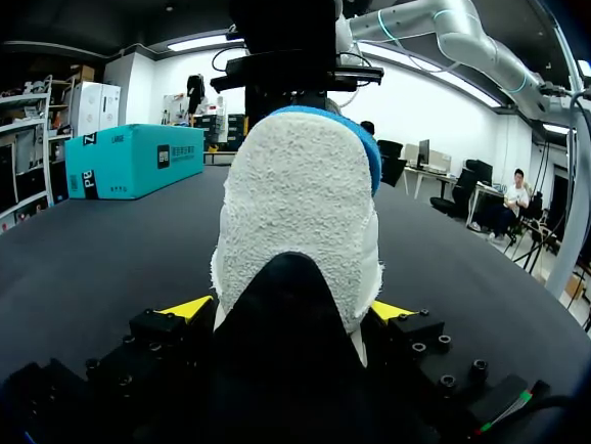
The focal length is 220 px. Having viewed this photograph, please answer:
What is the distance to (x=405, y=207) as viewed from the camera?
1.503ft

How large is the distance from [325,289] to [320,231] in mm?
19

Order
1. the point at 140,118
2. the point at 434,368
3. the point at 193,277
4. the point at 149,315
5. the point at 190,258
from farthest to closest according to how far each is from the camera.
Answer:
the point at 140,118 > the point at 190,258 > the point at 193,277 > the point at 149,315 > the point at 434,368

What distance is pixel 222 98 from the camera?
8.945 feet

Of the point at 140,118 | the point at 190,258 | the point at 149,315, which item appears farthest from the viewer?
the point at 140,118

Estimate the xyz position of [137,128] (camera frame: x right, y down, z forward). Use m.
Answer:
(-0.312, -0.186, 0.314)

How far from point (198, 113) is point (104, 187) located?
2.83 metres

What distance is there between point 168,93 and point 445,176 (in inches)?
183.98

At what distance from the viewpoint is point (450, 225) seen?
14.26 inches

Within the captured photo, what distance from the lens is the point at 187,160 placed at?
574 millimetres

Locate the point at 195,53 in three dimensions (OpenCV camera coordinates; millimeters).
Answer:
(-1621, -2785, 2472)

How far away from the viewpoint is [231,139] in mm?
2599

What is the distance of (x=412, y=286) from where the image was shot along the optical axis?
176mm

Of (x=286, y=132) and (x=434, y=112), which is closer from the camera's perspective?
(x=286, y=132)

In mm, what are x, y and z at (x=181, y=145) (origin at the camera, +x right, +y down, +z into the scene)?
(-321, -215, 523)

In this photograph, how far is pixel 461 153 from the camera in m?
3.05

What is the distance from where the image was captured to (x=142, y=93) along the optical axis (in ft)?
7.88

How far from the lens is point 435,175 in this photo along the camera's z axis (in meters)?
2.64

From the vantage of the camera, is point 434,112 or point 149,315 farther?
point 434,112

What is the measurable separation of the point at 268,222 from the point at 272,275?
0.059 ft

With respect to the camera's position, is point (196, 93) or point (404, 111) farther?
point (404, 111)

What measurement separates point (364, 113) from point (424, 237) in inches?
125.32

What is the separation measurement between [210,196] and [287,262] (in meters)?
0.38
